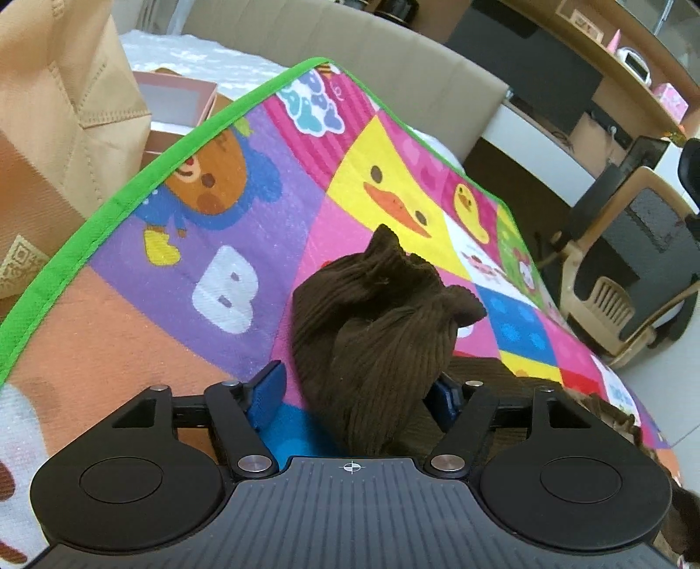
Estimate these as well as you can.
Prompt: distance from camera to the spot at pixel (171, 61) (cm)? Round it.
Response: About 59cm.

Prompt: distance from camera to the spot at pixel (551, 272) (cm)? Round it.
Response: About 84cm.

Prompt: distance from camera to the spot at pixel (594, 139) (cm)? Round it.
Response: About 123cm.

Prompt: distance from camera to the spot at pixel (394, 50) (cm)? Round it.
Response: About 90cm.

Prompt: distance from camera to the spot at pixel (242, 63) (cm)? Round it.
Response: About 81cm.

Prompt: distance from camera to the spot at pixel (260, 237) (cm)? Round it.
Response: About 18cm.

